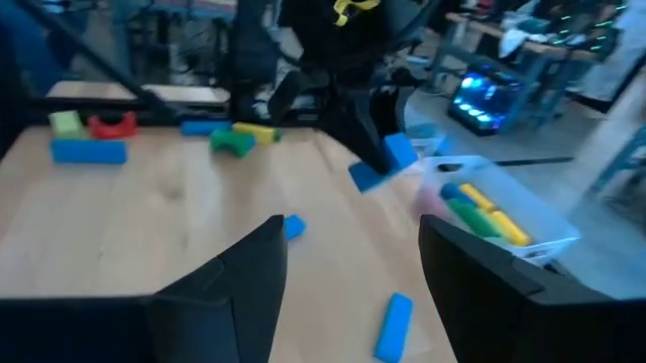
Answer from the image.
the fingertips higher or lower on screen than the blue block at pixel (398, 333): higher
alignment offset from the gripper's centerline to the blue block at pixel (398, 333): right by 69 mm; down by 215 mm
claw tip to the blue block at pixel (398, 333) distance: 280 mm
